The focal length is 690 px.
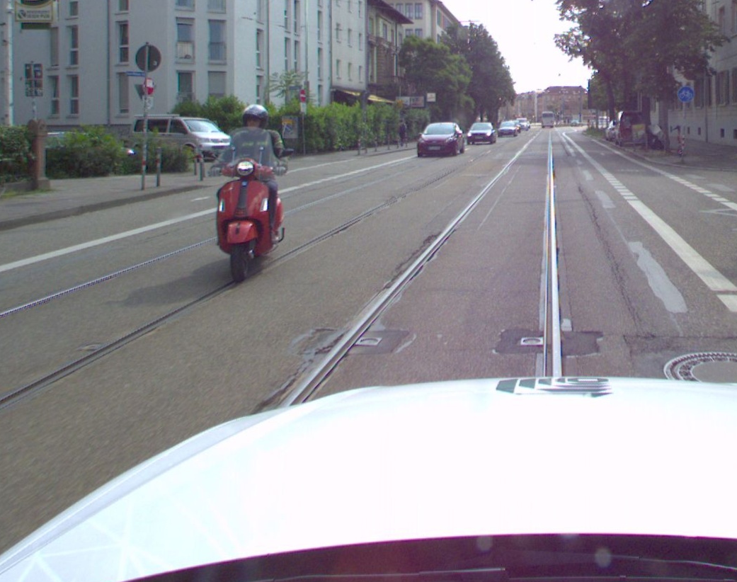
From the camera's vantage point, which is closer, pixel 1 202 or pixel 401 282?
pixel 401 282

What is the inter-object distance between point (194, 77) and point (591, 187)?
28006 millimetres

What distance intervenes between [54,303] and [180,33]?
38.2 m

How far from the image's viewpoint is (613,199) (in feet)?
40.3

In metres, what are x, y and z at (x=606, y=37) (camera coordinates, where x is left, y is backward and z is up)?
(-10.87, -29.05, 11.25)

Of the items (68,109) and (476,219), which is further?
(68,109)

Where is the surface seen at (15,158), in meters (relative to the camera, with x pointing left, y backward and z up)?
(7.09, -16.40, 2.88)

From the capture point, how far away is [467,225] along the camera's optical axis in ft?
32.9

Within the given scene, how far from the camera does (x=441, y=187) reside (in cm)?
1576

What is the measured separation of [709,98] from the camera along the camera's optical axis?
34.5 m

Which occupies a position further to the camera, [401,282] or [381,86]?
[381,86]

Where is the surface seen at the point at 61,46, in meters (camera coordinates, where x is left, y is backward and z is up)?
(16.41, -41.18, 13.50)

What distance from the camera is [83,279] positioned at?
26.3 ft

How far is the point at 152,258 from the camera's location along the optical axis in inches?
341

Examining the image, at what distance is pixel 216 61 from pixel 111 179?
18033 mm

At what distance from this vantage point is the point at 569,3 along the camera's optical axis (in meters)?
30.6

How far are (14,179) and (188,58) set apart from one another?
22.8 metres

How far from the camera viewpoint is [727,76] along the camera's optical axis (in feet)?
97.1

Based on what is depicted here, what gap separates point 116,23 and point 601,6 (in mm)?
25488

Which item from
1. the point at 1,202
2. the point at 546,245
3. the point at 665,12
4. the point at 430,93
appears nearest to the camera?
the point at 546,245

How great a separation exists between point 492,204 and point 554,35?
40.9 metres

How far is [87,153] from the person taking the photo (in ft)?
71.9

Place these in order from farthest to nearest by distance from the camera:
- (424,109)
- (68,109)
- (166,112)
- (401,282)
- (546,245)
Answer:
1. (424,109)
2. (68,109)
3. (166,112)
4. (546,245)
5. (401,282)
